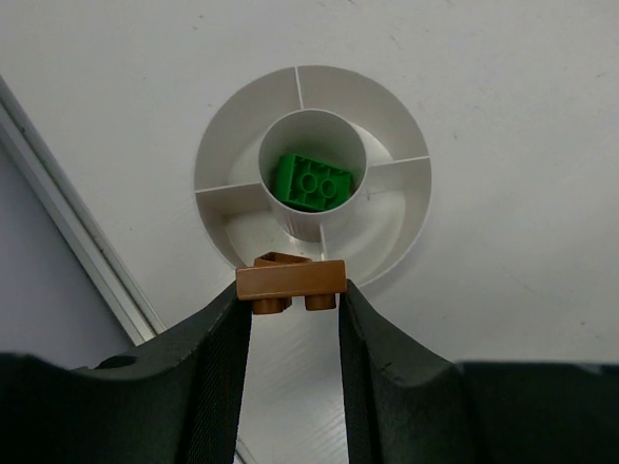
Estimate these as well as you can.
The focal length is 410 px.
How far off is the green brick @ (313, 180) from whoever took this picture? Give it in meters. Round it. 0.28 meters.
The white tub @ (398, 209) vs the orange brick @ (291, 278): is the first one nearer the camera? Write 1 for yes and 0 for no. 0
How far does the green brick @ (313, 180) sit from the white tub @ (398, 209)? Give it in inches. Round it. 3 inches.
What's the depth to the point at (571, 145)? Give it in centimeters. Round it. 35 centimeters.
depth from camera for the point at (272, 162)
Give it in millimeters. 265 millimeters.
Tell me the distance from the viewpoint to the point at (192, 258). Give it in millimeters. 341 millimeters.
